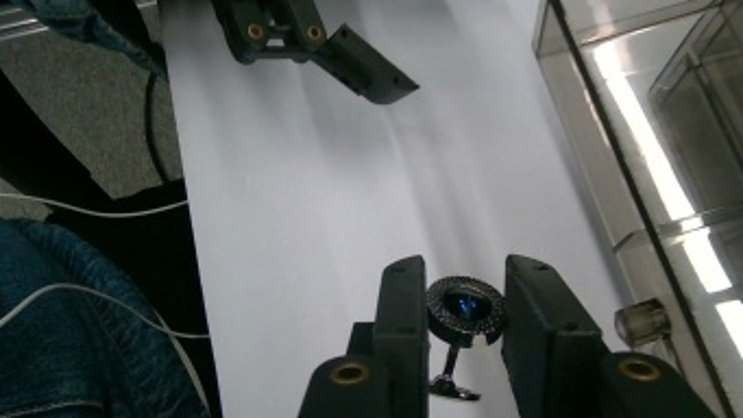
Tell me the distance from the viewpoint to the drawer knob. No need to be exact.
12 centimeters.
